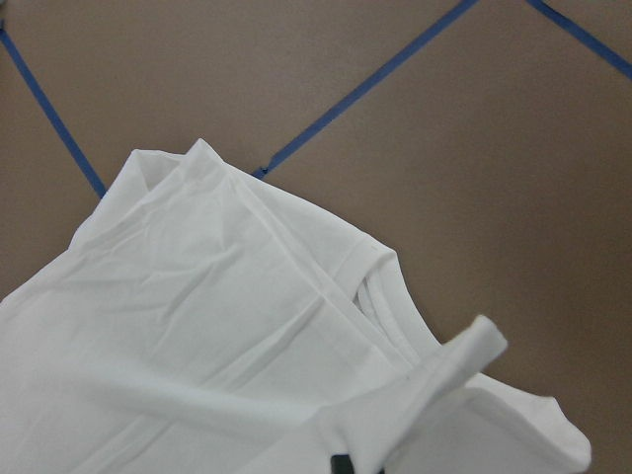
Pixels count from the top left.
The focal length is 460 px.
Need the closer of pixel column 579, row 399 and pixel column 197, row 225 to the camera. pixel column 579, row 399
